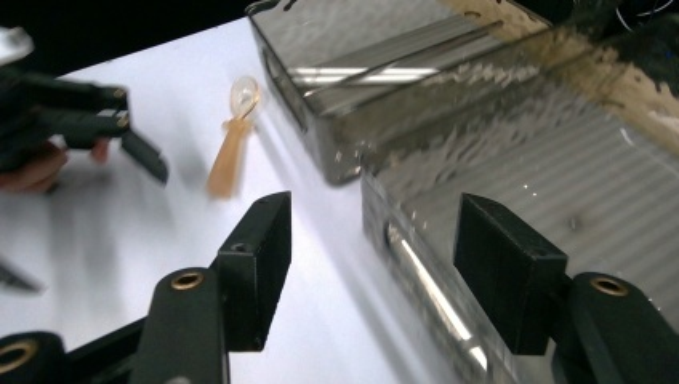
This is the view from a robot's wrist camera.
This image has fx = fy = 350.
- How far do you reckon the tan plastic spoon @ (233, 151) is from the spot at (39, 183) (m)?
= 0.142
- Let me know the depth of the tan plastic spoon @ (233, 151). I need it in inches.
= 11.2
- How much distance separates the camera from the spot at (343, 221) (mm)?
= 251
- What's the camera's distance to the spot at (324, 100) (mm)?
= 324
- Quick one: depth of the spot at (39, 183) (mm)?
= 257
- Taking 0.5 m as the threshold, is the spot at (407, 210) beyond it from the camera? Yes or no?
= No
